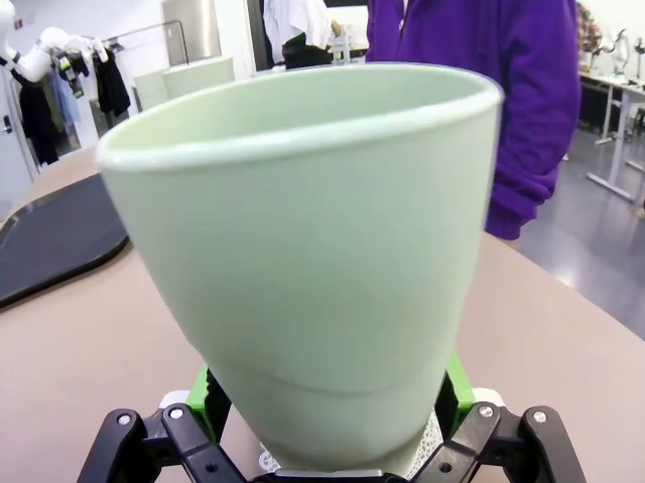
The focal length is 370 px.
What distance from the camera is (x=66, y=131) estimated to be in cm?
304.7

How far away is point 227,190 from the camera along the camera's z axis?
4.7cm

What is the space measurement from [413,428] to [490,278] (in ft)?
0.597

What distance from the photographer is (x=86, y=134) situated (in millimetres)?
3237

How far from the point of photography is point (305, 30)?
1896mm

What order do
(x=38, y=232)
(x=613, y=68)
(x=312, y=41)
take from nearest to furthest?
(x=38, y=232) < (x=312, y=41) < (x=613, y=68)

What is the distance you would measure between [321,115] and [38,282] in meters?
0.358

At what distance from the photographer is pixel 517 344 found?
19.6 cm

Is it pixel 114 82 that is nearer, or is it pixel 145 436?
pixel 145 436

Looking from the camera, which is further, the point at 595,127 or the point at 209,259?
the point at 595,127

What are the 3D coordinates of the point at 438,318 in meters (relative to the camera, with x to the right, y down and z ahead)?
(0.023, 0.014, 0.071)

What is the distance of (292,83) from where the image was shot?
104mm

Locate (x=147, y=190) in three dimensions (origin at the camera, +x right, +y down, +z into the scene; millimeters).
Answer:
(-26, -9, 48)

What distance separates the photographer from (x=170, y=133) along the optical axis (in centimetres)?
8.6

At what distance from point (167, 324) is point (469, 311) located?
20.9 centimetres

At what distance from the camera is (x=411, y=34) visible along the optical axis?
1.636ft

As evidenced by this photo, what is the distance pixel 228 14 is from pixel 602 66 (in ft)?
14.437

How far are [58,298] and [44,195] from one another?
0.376 metres

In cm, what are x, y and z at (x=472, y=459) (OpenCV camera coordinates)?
(3.4, 4.9, 7.2)

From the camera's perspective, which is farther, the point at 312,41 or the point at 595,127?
the point at 595,127

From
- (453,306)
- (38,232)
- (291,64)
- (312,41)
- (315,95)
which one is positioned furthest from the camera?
(291,64)

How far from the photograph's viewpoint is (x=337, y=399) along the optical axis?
0.075 meters

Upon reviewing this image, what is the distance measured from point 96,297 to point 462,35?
1.852 ft
